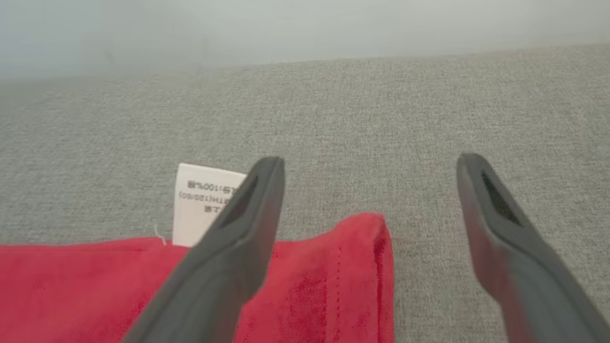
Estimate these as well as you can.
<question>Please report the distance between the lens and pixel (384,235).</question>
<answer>That's 0.161 metres.</answer>
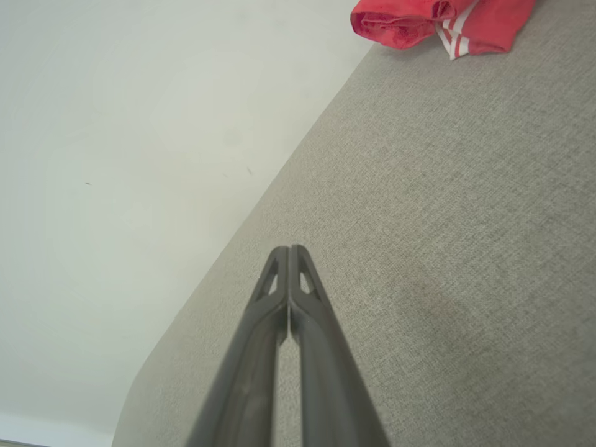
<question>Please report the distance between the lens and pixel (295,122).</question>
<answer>That's 0.577 metres.</answer>
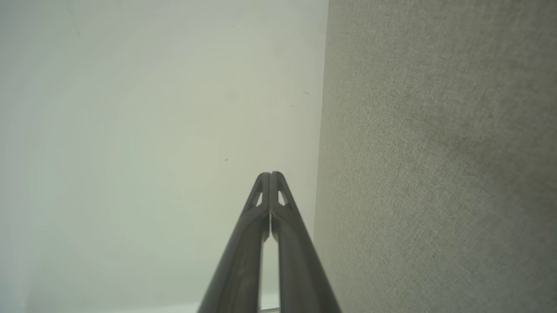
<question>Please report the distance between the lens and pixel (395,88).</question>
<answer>That's 0.173 metres.</answer>
